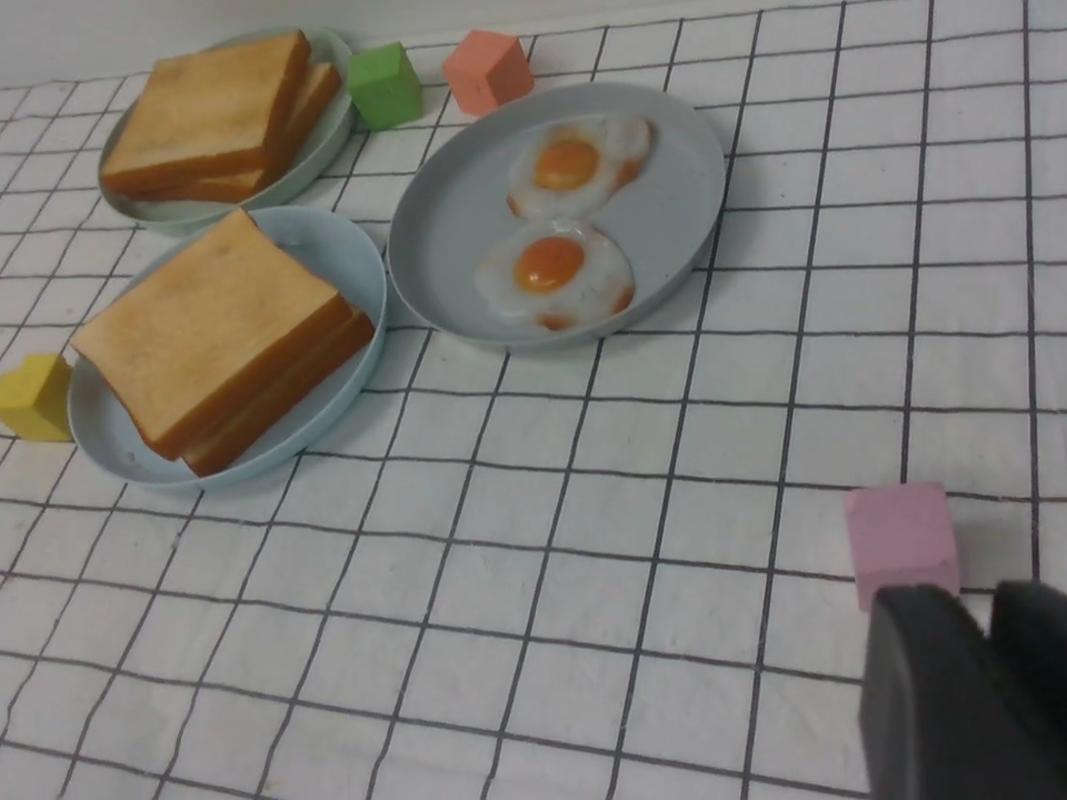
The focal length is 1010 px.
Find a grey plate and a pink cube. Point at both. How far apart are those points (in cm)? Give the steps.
Grey plate: at (655, 218), depth ≈ 53.0 cm
Pink cube: at (897, 515), depth ≈ 36.6 cm
Gap across the image ≈ 15.8 cm
Depth gap = 53.0 - 36.6 = 16.4 cm
Total distance = √(gap across the image² + depth gap²) = √(15.8² + 16.4²) = 22.8 cm
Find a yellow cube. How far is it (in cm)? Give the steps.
Pixel: (32, 387)
Edge pixels: (28, 356), (28, 439)
Size in pixels = 439 - 356 = 83 px
Physical size ≈ 4.6 cm
Distance from the camera = focal length · physical size / size in pixels = 1010 · 4.6 / 83 = 56.0 cm
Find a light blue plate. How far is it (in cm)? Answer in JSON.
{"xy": [319, 237], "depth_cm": 59.2}
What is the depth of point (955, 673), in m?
0.091
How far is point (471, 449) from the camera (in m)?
0.483
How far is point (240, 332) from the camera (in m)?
0.510
